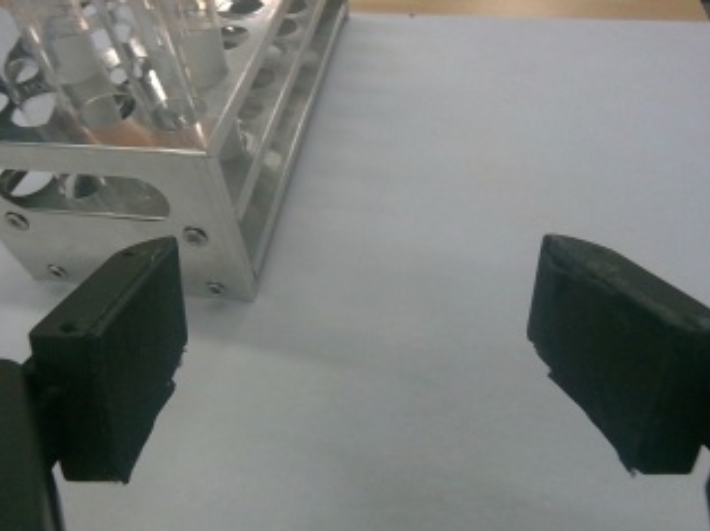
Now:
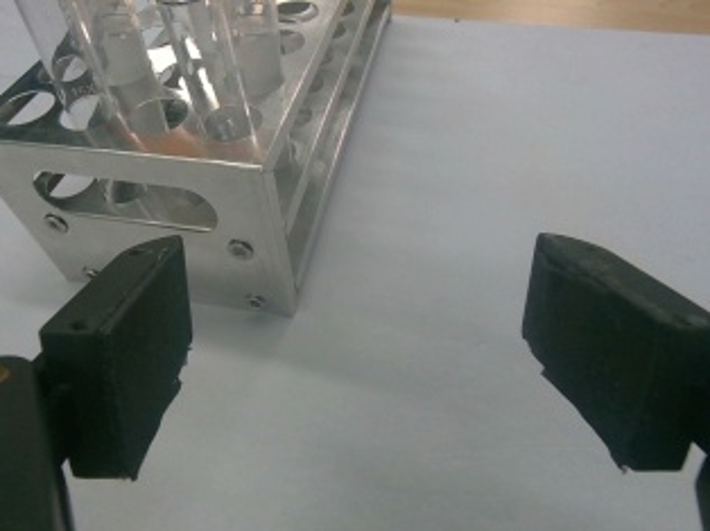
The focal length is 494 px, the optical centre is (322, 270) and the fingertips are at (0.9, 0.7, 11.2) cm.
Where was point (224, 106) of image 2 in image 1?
[171, 99]
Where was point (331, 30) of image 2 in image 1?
[276, 25]
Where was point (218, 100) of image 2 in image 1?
[165, 94]
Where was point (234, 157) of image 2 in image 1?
[178, 144]
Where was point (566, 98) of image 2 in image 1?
[518, 85]
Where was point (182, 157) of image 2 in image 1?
[130, 147]
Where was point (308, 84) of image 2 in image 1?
[253, 75]
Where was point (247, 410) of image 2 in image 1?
[212, 392]
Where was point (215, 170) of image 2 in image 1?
[163, 158]
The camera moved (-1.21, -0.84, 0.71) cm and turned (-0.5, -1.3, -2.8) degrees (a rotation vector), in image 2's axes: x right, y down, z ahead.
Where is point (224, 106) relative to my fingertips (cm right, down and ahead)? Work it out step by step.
In image 1: (171, 99)
Lens distortion: small
Corrected for the turn = (171, 99) rotated by (0.5, 1.3, 2.8) degrees = (191, 88)
Disparity in x = 191 - 224 = -33 px
Pixels from centre = 191 - 322 = -131 px
Depth = (focal length * move right - pixels from centre * move ahead) / disparity = (494 * (-1.21) - (-131) * 0.71) / (-33) = (-597.74 - (-93.01)) / (-33) = -504.73 / (-33) = 15.3 cm
Right of the camera = (x - centre x) * depth / focal length = (224 - 322) * 15.3 / 494 = -3.0 cm
Down from the camera = (y - centre y) * depth / focal length = (106 - 270) * 15.3 / 494 = -5.1 cm
Offset = (right, down, depth) - fingertips = (-3.0, -5.1, 15.3) - (0.9, 0.7, 11.2) = (-3.9, -5.8, 4.1) cm
If I closed now, would that point be between the fingertips? no
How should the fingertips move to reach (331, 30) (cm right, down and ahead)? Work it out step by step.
In image 1: (276, 25)
Lens distortion: small
Corrected for the turn = (276, 25) rotated by (0.5, 1.3, 2.8) degrees = (299, 18)
Disparity in x = 299 - 331 = -32 px
Pixels from centre = 299 - 322 = -23 px
Depth = (focal length * move right - pixels from centre * move ahead) / disparity = (494 * (-1.21) - (-23) * 0.71) / (-32) = (-597.74 - (-16.33)) / (-32) = -581.41 / (-32) = 18.2 cm
Right of the camera = (x - centre x) * depth / focal length = (331 - 322) * 18.2 / 494 = 0.3 cm
Down from the camera = (y - centre y) * depth / focal length = (30 - 270) * 18.2 / 494 = -8.8 cm
Offset = (right, down, depth) - fingertips = (0.3, -8.8, 18.2) - (0.9, 0.7, 11.2) = (-0.6, -9.5, 7.0) cm
If I closed now, would that point be between the fingertips? no
